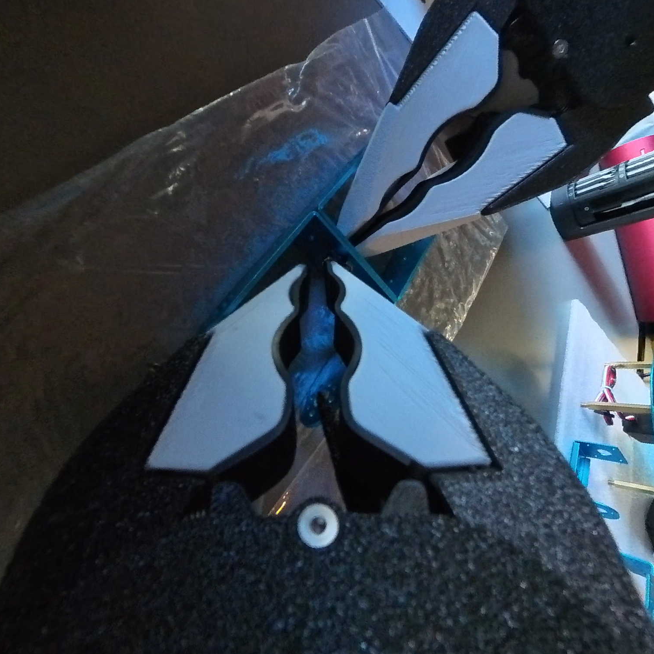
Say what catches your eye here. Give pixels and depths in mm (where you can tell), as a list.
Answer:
- bag [131,245]: 121 mm
- bracket [356,268]

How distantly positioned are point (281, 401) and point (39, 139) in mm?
118

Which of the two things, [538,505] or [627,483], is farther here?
[627,483]

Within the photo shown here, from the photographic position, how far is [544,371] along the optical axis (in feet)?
0.905

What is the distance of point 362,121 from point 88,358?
179mm

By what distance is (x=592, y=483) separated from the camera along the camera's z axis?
289 millimetres

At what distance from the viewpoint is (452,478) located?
0.064 meters

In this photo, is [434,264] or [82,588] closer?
[82,588]

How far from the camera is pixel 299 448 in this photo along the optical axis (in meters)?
0.151

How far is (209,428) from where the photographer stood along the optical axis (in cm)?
7.1

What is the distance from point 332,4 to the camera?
7.49 inches

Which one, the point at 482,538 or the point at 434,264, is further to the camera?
the point at 434,264

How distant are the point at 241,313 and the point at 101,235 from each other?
0.060 meters

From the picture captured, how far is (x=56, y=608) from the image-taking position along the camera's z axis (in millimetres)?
46

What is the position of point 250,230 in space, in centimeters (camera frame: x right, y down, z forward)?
(-3.3, -4.3, 14.8)

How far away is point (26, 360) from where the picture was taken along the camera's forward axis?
4.03 inches

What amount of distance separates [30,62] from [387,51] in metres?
0.192

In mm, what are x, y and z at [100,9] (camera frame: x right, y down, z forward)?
(-85, -119, 121)
